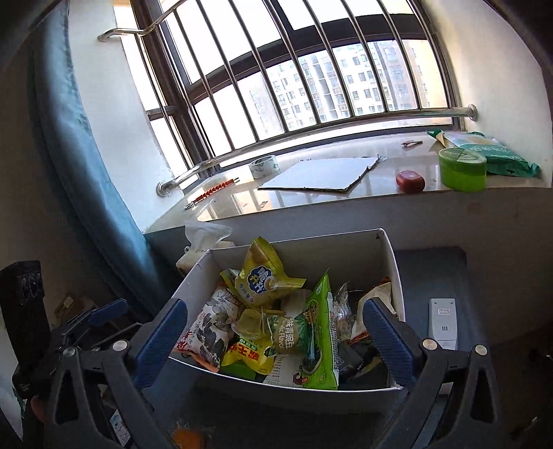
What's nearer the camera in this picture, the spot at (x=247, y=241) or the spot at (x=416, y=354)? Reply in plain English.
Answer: The spot at (x=416, y=354) is nearer.
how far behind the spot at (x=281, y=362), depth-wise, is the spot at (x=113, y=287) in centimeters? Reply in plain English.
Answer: Looks like 37.2 cm.
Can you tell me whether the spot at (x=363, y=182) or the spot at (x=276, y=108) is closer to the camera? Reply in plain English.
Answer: Closer: the spot at (x=363, y=182)
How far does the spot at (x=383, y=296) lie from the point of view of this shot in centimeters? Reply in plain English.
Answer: 20.6 cm, roughly.
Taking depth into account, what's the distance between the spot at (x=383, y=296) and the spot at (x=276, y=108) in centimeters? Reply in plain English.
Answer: Around 73.1 cm.
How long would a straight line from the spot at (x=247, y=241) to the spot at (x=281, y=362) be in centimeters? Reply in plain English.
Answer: Around 30.4 cm, point to point.
